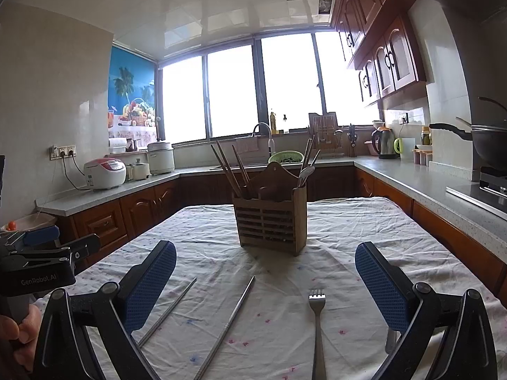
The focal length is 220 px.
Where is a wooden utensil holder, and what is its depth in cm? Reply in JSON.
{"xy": [268, 224], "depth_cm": 44.1}
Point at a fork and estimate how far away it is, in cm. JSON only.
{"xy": [316, 298], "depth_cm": 26.4}
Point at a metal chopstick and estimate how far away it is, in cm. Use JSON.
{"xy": [223, 333], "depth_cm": 22.3}
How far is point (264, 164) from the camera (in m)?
1.888
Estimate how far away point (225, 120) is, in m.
2.441
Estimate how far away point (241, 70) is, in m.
2.305
